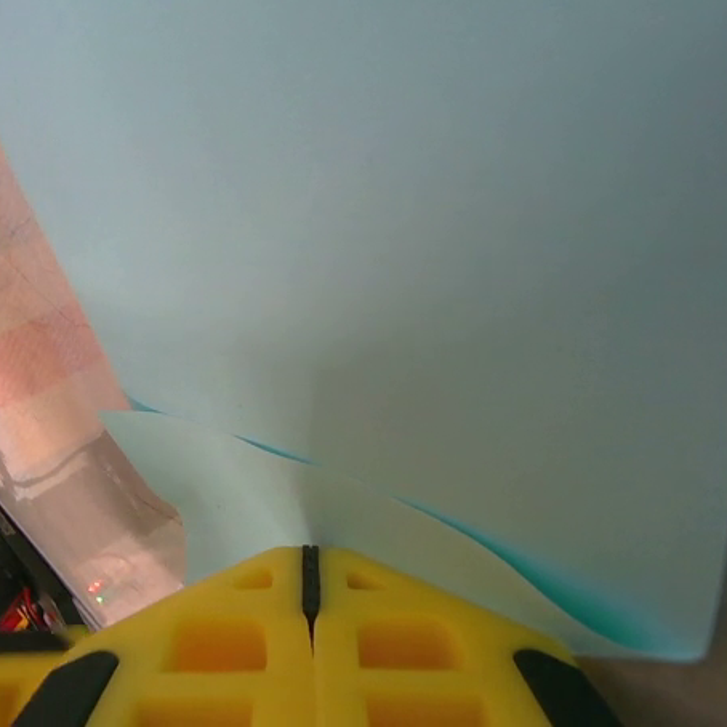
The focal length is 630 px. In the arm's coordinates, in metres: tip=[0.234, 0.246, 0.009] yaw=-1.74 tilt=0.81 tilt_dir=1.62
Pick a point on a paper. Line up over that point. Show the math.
Paper: pixel (420, 226)
Going straight down, the gripper lands at: (328, 569)
Offset right in the picture: about 0.012 m
Offset up in the picture: about 0.060 m
Picture right, in the arm's axes = (cos(yaw), sin(yaw)) = (cos(-1.74), sin(-1.74)) = (-0.168, -0.986)
Picture up, in the arm's axes = (-sin(yaw), cos(yaw)) = (0.986, -0.168)
Move = offset right * picture right + offset up * picture up = 0.012 * (-0.168, -0.986) + 0.060 * (0.986, -0.168) = (0.057, -0.022) m
Goal = tip + move = (0.234, 0.246) + (0.057, -0.022) = (0.291, 0.224) m
Length of the move = sqrt(0.057^2 + (-0.022)^2) = 0.061 m
Already lined up (within 0.02 m)? 0.061 >= 0.02, so no
